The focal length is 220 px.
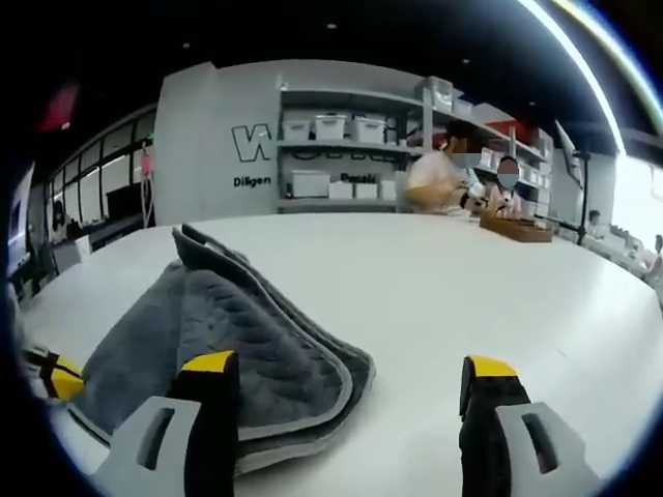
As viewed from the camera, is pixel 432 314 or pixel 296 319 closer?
pixel 296 319

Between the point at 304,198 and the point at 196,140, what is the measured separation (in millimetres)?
1590

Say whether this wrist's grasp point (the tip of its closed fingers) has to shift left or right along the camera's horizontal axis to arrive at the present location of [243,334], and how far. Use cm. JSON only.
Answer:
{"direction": "left", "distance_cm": 10.1}

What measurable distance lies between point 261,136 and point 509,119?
4.412 metres

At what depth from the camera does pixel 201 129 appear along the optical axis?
1855 mm

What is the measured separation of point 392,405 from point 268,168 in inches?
103.34

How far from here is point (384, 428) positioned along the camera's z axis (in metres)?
0.119

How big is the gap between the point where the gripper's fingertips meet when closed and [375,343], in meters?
0.090

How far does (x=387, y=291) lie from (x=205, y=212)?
105.00 inches

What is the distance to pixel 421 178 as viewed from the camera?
1076mm

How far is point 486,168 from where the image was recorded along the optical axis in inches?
87.00

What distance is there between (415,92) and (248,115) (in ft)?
6.823

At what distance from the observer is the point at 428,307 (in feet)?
0.895

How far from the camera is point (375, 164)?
2.548 meters

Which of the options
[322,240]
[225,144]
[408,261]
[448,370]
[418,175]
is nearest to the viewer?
[448,370]

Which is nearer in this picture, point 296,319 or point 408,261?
point 296,319

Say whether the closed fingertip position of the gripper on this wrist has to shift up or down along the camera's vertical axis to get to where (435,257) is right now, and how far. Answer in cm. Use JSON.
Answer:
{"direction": "up", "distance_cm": 5.7}

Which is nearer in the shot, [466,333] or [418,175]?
[466,333]

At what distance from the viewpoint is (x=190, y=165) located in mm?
1958

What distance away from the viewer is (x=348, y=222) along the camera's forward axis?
0.798m

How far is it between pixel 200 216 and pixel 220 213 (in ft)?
0.879

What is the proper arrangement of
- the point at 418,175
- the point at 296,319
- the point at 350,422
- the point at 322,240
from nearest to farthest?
1. the point at 350,422
2. the point at 296,319
3. the point at 322,240
4. the point at 418,175

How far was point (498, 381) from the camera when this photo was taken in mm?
70

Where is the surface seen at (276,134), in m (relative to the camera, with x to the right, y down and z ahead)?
(-0.597, -1.086, 1.636)

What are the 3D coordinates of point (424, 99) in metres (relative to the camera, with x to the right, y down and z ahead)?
(0.844, -1.674, 1.764)

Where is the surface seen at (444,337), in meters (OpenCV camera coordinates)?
(0.111, 0.087, 0.213)

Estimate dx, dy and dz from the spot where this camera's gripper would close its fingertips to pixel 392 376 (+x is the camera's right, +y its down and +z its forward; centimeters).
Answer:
(3.0, 4.7, 4.0)
